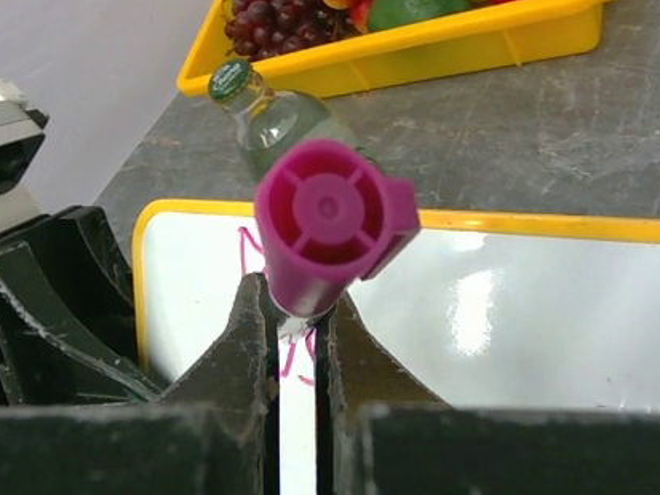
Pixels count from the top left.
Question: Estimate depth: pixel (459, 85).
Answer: about 46.7 centimeters

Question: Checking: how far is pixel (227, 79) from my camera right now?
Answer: about 32.1 centimeters

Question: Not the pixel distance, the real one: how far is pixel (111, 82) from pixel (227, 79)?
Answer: about 45.0 centimeters

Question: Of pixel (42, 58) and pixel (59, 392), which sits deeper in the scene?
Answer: pixel (42, 58)

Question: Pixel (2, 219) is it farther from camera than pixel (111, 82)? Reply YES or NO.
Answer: NO

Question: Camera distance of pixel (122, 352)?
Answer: about 30.2 centimeters

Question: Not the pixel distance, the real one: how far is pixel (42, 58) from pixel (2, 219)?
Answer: about 44.0 centimeters

